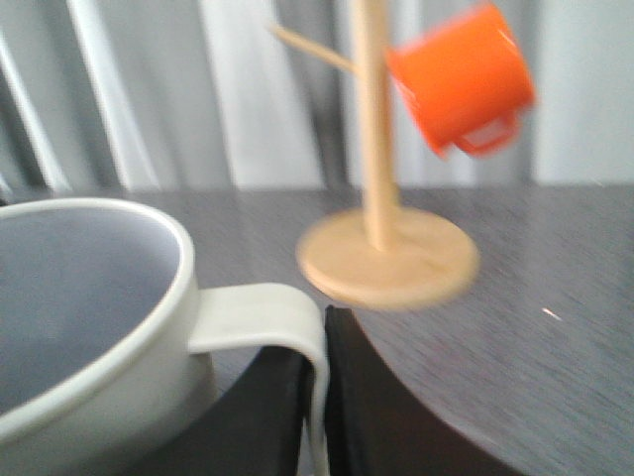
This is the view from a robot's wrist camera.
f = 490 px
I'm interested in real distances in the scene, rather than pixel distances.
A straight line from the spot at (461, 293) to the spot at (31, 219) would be 27.4 cm long.
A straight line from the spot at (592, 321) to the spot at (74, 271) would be 28.5 cm long.
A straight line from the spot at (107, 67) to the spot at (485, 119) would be 39.0 cm long.
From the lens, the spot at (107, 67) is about 50.2 cm away.
